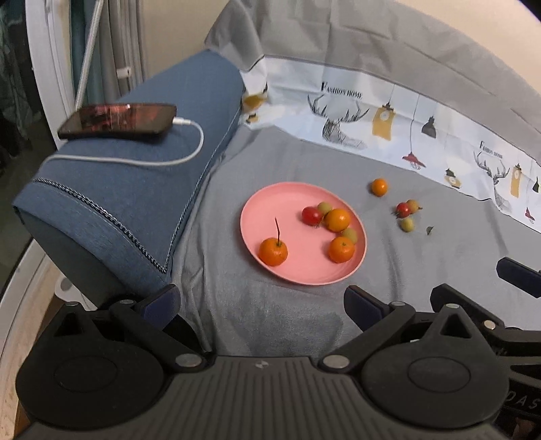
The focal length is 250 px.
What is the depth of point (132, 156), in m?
0.246
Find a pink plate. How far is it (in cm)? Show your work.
Location: (271, 216)
Opposite edges: (249, 198), (356, 269)
Span in pixels = sqrt((356 - 249)**2 + (269 - 198)**2) = 128 px
Real span ~ 19.6 cm
Depth = focal length * real span / span in pixels = 250 * 19.6 / 128 = 38.3 cm
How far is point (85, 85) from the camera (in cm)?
48.1
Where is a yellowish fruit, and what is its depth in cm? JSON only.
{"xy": [413, 204], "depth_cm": 45.5}
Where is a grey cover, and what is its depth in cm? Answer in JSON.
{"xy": [298, 158], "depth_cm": 52.7}
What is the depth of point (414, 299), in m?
0.328
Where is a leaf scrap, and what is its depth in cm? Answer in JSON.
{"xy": [429, 230], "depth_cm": 43.5}
